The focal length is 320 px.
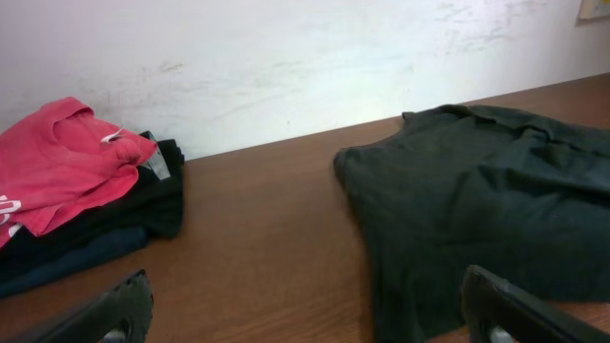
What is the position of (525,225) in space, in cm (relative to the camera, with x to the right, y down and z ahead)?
(24.5, 5.9, 34.8)

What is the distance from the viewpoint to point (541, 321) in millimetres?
63

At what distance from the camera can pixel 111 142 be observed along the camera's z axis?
417mm

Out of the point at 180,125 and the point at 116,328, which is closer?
the point at 116,328

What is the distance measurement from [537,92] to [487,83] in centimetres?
12.5

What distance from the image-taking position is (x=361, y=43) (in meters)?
0.60

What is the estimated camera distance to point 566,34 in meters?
0.71

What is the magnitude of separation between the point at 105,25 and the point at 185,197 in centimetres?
28.7

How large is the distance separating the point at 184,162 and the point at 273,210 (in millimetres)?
257

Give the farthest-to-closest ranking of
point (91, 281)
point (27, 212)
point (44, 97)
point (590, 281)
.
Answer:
point (44, 97) → point (91, 281) → point (27, 212) → point (590, 281)

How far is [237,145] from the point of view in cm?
62.2

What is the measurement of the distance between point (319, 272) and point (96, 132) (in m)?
0.34

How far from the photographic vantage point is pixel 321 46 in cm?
58.1

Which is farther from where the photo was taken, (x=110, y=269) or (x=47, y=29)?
(x=47, y=29)

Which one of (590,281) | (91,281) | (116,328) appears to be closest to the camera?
(116,328)

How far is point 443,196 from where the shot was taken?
41.0 centimetres

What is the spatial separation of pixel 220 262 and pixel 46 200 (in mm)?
192

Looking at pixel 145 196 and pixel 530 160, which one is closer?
pixel 145 196

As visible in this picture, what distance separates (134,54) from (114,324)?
1.758 feet

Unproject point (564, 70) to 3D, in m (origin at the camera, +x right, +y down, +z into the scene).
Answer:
(0.623, -0.243, 0.752)

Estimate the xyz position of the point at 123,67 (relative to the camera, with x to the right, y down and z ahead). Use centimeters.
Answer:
(-29.1, -16.7, 51.4)

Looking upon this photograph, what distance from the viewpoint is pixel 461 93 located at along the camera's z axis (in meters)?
0.70

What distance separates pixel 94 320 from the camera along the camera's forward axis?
7.1cm
